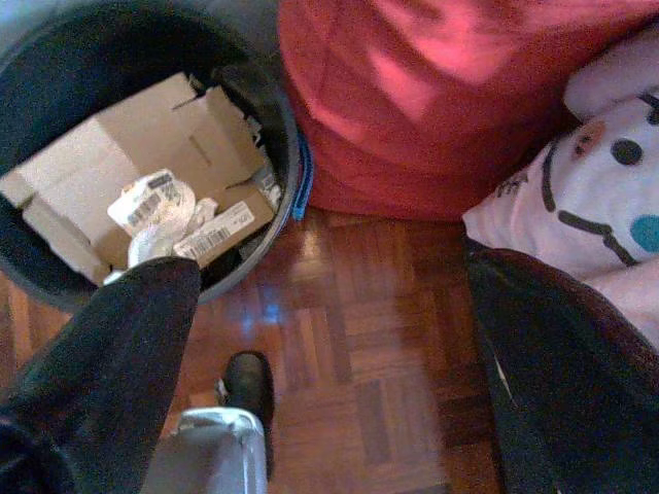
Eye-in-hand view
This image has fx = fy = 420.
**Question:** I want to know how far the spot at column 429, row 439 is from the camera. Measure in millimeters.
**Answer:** approximately 617 millimetres

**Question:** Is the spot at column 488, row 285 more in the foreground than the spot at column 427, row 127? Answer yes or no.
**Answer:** yes

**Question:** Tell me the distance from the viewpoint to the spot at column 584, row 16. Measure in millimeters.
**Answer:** approximately 239 millimetres

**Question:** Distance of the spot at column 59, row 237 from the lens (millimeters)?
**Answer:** approximately 390 millimetres

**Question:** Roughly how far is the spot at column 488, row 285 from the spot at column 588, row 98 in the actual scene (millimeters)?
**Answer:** approximately 322 millimetres

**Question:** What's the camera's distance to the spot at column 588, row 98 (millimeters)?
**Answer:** approximately 334 millimetres

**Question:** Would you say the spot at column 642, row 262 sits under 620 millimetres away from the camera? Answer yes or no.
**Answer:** yes

